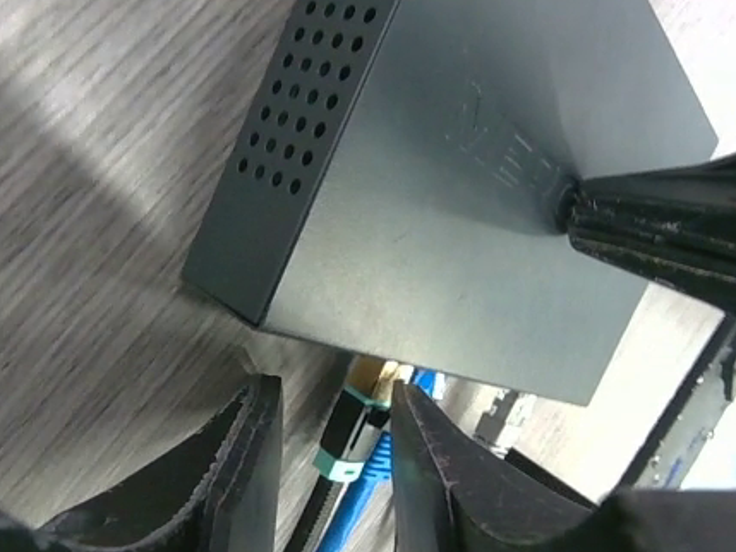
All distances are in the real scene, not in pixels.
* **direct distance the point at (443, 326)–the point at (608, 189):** 5.2 cm
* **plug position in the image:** (350, 438)
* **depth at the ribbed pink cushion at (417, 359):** no ribbed pink cushion in this image
